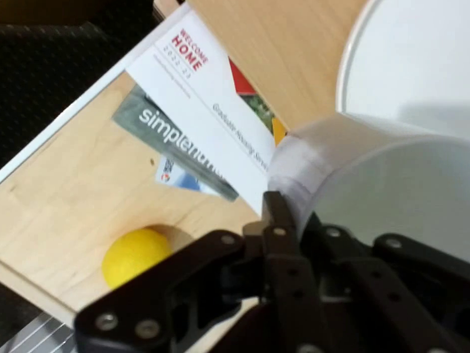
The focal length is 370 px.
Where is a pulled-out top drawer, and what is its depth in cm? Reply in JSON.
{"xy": [36, 202], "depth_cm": 36.6}
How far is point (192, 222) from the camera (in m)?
0.406
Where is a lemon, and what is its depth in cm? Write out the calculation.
Position in the image: (134, 257)
Edge pixels: (102, 272), (163, 235)
Apparent size = √((163 − 102)² + (272 − 235)²) = 71 px
Real size ≈ 6.8 cm
Depth = focal length × real size / apparent size = 370 × 6.8 / 71 = 35.4 cm
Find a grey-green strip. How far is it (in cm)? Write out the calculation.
Position in the image: (175, 141)
Edge pixels: (123, 100), (214, 191)
Apparent size = √((214 − 123)² + (191 − 100)²) = 129 px
Real size ≈ 13.0 cm
Depth = focal length × real size / apparent size = 370 × 13.0 / 129 = 37.3 cm
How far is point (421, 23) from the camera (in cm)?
32.5
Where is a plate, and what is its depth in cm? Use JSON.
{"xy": [447, 52], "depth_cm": 33.9}
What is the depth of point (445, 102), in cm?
35.9
